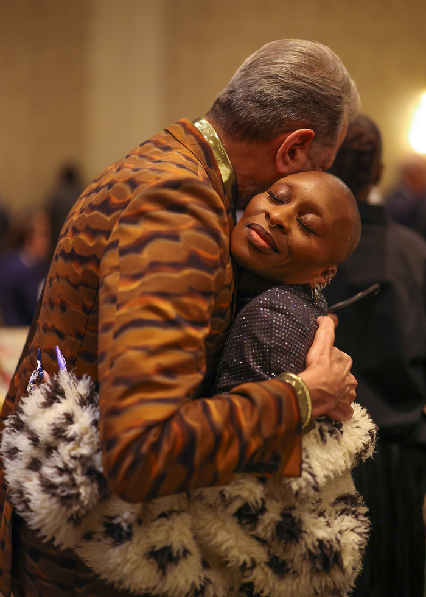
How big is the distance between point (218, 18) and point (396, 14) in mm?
1982

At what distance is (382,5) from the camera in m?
5.79

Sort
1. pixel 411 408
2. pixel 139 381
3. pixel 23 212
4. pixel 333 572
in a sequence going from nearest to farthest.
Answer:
pixel 139 381 → pixel 333 572 → pixel 411 408 → pixel 23 212

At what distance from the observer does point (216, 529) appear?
104cm

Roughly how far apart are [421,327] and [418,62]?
16.1 feet

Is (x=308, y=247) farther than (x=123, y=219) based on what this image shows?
Yes

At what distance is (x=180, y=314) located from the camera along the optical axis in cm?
86

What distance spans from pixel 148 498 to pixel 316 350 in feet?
1.53

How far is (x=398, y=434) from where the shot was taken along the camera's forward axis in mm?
1894

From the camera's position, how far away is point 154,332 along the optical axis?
832mm

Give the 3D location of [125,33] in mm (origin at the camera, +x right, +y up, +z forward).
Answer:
(-1033, 3114, 6160)

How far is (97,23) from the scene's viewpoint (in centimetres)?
638

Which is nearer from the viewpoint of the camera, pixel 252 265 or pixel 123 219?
pixel 123 219

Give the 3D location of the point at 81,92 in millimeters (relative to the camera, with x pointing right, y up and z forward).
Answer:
(-1814, 2850, 7254)

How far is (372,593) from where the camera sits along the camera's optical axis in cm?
148

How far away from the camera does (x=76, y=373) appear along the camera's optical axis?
112 centimetres

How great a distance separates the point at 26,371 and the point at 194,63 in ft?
19.1

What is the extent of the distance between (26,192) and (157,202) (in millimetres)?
7484

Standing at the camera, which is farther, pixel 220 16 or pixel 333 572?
pixel 220 16

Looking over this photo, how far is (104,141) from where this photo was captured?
265 inches

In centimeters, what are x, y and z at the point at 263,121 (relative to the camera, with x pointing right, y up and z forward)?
(12, 42, 125)

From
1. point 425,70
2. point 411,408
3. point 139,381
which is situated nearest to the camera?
point 139,381

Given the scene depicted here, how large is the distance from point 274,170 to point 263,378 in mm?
550
